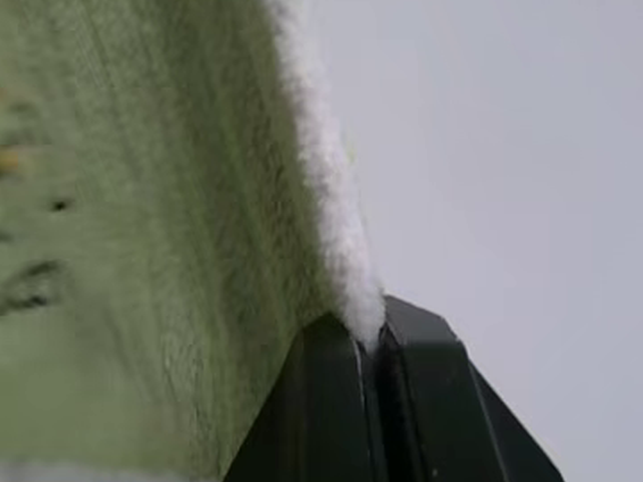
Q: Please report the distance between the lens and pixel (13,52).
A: approximately 14 cm
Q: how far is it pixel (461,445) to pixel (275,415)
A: approximately 2 cm
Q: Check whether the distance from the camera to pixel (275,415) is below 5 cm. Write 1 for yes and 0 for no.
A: 0
